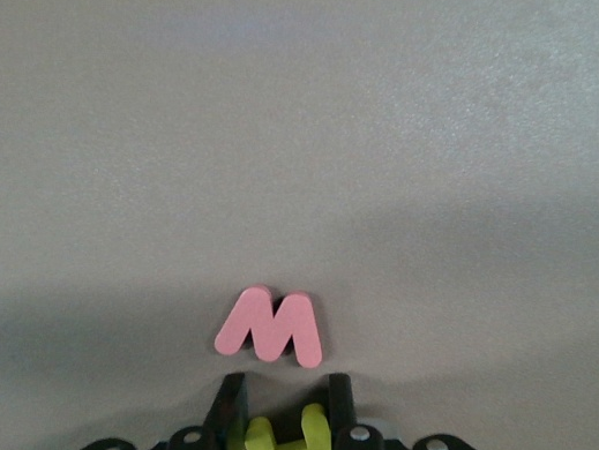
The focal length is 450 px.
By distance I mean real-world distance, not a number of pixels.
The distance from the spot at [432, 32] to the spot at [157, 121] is 10 cm.
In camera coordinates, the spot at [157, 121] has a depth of 16 cm.
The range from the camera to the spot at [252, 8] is 15 cm.
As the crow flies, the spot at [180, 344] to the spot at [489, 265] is 11 cm.
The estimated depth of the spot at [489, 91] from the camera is 15 cm.
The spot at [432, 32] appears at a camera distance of 15 cm.
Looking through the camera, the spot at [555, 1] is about 15 cm away.
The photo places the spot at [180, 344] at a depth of 16 cm.
